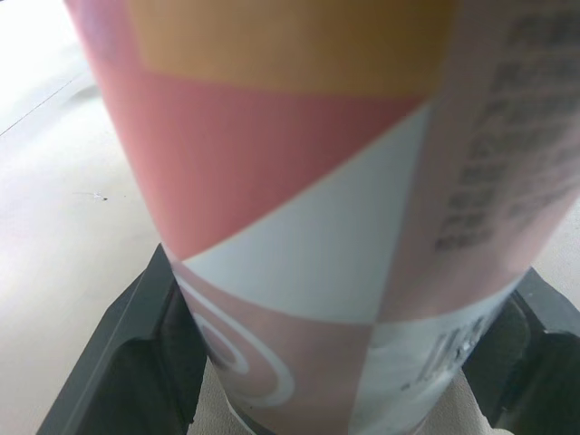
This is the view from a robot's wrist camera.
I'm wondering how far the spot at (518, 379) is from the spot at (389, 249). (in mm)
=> 38 mm
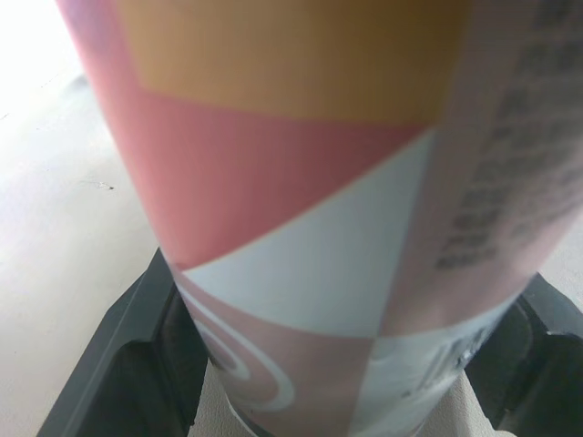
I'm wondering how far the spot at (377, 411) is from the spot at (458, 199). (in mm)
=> 38 mm
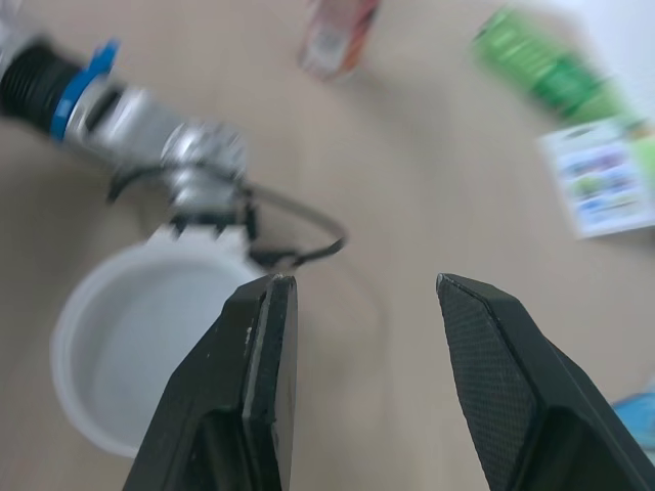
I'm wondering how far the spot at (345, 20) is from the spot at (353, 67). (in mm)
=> 60 mm
